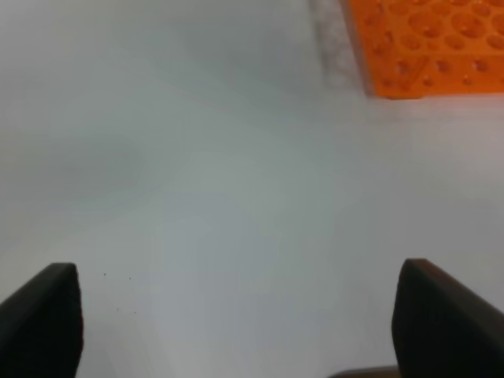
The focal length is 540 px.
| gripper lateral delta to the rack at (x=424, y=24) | 15.4 cm to the right. |
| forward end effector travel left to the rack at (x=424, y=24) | 33.0 cm. |
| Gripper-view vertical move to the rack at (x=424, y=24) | Up. |
